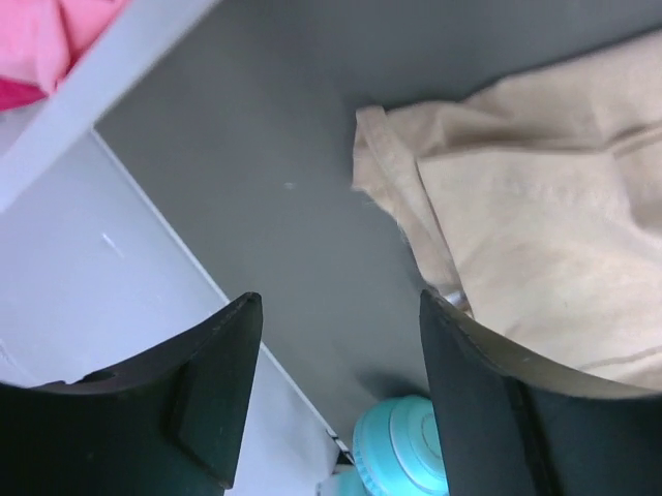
From this vantage point, how far off is point (559, 412)? Answer: 54 mm
How far back from the lens is point (591, 354)? Answer: 248 mm
What distance separates point (301, 175) from the camera? Answer: 248 mm
If I'm looking through this camera, how far away is point (527, 44)? Answer: 173 mm
I'm trying to tell which is farther from the camera, point (224, 271) or point (206, 446). Answer: point (224, 271)
Compute the depth of point (252, 237) in camera coordinates. Answer: 292 mm
